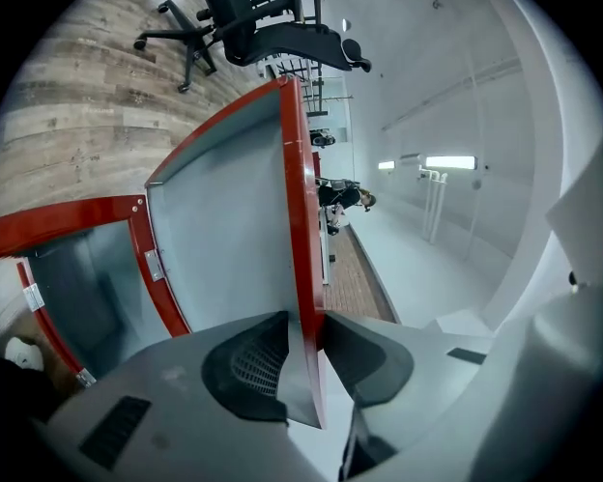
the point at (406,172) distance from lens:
3.39 m
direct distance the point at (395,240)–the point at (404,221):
1.29 m
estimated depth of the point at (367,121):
4.26 m
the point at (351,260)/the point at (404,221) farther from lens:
the point at (404,221)
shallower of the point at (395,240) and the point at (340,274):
the point at (340,274)
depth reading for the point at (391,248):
2.39 m
